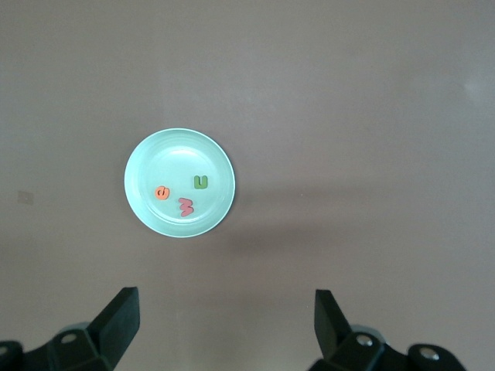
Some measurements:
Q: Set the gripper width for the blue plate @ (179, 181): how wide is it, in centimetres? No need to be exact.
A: 20 cm or so.
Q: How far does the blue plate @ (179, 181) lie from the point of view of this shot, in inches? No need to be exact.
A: The camera is 22 in from the blue plate @ (179, 181).
